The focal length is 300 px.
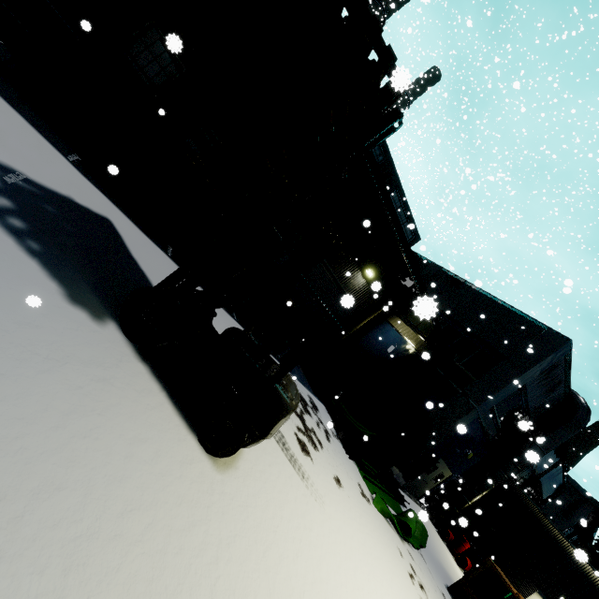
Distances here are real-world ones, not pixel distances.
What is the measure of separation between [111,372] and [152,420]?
66 centimetres

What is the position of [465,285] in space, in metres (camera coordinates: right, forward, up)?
(9.97, 17.97, 0.81)

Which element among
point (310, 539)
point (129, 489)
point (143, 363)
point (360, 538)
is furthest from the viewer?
point (360, 538)

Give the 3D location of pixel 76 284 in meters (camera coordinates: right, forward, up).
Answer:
(-2.66, 3.57, 0.18)

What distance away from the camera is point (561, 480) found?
2586 centimetres

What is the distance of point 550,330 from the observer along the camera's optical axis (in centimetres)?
1376

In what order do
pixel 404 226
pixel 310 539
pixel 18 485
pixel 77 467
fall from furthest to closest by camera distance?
pixel 404 226, pixel 310 539, pixel 77 467, pixel 18 485

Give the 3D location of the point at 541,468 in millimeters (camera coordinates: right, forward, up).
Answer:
(17848, 22094, -12462)

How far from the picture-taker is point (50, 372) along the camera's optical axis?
8.29 ft

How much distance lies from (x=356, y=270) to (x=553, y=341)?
955 centimetres

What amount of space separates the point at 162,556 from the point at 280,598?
163 cm

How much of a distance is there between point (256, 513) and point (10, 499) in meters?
2.71

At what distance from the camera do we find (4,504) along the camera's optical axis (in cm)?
175

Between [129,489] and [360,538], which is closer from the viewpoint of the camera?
[129,489]

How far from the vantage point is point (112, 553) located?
206cm

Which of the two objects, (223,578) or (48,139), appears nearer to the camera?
(223,578)

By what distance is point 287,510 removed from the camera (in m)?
4.40

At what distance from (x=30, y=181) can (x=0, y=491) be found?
13.6ft

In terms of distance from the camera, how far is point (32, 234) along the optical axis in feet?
11.3

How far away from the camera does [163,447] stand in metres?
3.10

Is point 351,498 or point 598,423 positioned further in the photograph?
point 598,423

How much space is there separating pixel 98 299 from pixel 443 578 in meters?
14.0

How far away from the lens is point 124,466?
2.57m
